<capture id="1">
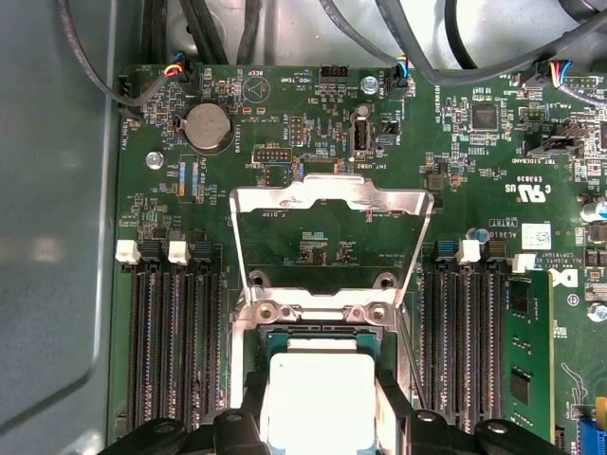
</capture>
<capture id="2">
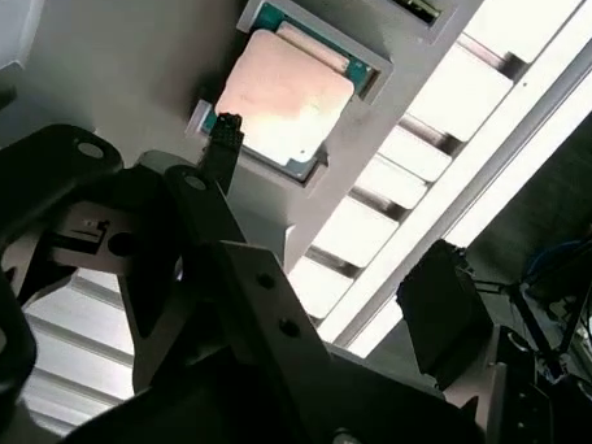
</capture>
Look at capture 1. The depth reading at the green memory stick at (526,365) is 14.1 cm.
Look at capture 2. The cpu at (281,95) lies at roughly 19.5 cm from the camera.
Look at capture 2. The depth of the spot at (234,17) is 19.5 cm.
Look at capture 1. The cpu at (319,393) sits 14.7 cm from the camera.
